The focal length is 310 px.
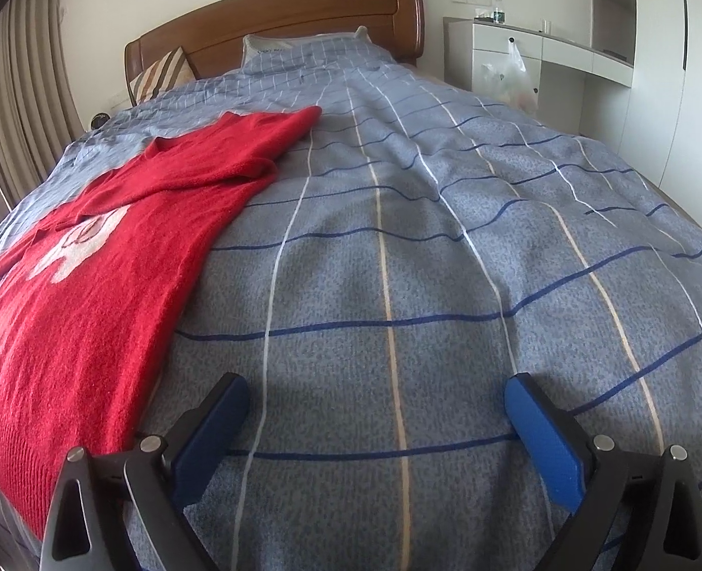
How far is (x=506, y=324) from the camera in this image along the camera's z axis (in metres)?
0.108

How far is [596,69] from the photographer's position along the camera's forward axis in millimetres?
984

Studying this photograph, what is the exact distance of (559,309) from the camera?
0.332 ft

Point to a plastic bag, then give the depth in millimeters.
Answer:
(507, 75), 1075 millimeters

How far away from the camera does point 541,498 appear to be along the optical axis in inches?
2.55

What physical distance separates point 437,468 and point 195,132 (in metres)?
0.464

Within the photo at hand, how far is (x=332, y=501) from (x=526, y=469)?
6.0 centimetres

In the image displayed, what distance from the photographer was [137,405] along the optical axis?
0.307ft

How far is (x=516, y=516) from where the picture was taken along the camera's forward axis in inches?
2.49

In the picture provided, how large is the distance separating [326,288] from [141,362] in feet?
0.279

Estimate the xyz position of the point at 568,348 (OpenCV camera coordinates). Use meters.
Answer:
(0.078, 0.023, 0.091)

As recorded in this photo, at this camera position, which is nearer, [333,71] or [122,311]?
[122,311]

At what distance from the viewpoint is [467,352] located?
10.3 centimetres

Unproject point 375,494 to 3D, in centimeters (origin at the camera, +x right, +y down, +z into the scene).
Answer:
(0.6, 6.0, 7.5)

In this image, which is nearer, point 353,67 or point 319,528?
point 319,528

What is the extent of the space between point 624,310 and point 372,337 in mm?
101

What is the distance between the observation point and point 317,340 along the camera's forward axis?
0.367 feet

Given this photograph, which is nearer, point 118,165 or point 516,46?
point 118,165

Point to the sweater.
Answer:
(98,263)
